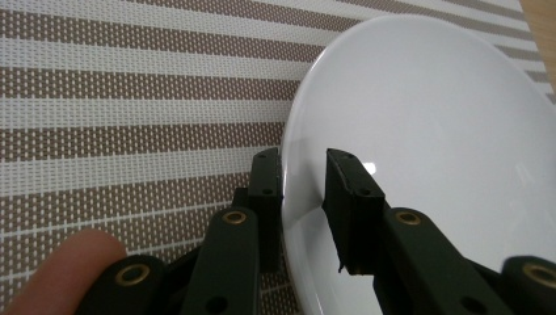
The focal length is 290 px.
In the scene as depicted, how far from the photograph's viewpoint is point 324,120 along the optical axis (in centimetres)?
13.4

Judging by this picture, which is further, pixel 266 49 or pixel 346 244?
pixel 266 49

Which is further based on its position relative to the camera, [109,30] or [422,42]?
[422,42]

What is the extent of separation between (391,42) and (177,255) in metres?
0.153

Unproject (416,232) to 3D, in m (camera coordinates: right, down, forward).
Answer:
(0.032, 0.017, 0.065)

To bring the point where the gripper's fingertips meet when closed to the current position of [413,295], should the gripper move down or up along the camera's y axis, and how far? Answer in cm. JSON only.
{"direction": "down", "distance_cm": 1.9}

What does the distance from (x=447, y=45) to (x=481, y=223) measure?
11.3 centimetres

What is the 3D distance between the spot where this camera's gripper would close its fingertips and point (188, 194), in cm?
4.6

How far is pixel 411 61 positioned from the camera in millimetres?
168

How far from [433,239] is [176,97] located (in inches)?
4.18

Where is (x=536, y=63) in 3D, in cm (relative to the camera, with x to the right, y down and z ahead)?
(25.3, -9.2, 27.7)

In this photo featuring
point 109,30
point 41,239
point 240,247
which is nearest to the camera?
point 240,247

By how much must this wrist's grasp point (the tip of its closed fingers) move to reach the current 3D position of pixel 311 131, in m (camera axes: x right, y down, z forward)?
(0.005, -0.019, 0.012)

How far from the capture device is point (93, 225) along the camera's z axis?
0.098m

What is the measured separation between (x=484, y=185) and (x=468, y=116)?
47 millimetres

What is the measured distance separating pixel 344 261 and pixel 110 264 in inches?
2.29

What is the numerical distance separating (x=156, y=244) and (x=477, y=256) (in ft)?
0.586

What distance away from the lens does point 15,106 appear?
0.097m

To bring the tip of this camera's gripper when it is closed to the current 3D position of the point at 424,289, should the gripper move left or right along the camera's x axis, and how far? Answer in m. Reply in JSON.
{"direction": "right", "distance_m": 0.016}

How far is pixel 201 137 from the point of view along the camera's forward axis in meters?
0.121

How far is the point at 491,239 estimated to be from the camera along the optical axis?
175 mm

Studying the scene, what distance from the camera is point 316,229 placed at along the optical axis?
0.344 ft

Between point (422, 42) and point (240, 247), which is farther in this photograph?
point (422, 42)

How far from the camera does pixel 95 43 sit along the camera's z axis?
0.112 metres

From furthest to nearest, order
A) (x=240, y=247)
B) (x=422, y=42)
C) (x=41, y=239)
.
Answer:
(x=422, y=42)
(x=41, y=239)
(x=240, y=247)

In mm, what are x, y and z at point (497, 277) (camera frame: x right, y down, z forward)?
(47, 26, 61)

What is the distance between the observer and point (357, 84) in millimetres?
151
